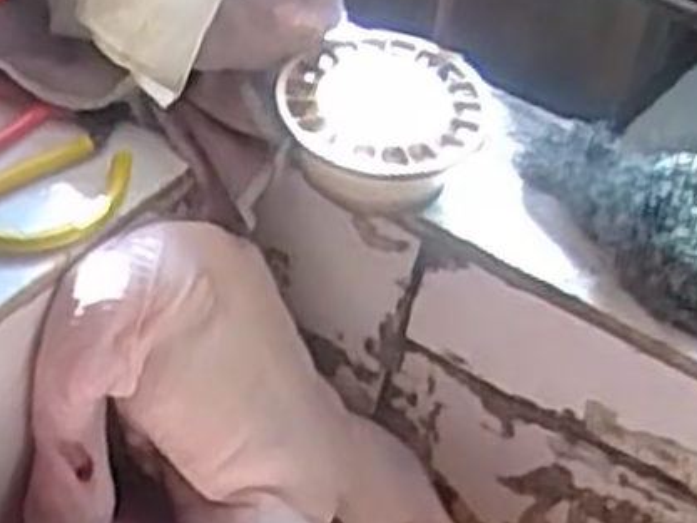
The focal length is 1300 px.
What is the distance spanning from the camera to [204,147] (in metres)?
0.596

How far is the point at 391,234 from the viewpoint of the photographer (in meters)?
0.613

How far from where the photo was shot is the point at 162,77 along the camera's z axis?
0.481 m

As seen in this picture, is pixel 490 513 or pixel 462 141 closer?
pixel 462 141

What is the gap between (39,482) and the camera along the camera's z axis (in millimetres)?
587

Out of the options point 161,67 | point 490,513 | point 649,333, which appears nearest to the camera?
point 161,67

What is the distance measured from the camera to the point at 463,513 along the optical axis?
0.694 metres

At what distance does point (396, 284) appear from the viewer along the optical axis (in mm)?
630

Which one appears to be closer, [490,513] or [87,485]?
[87,485]

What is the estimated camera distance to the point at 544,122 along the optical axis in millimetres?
640

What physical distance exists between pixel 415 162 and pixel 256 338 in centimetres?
11.4

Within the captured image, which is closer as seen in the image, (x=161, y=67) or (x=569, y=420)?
(x=161, y=67)

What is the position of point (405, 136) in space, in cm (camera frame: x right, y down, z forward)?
(2.5, -5.4, 57.0)

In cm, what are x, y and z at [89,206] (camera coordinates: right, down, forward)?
(-11.1, -2.4, 55.2)

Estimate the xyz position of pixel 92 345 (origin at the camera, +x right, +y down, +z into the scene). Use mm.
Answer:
(-106, 35, 537)

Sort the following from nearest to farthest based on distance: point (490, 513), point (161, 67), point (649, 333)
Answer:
1. point (161, 67)
2. point (649, 333)
3. point (490, 513)

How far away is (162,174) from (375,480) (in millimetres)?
193

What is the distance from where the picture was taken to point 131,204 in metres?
0.568

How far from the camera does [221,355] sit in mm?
584

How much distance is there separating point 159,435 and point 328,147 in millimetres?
149

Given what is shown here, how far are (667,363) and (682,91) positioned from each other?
0.431m

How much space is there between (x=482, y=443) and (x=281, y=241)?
143mm
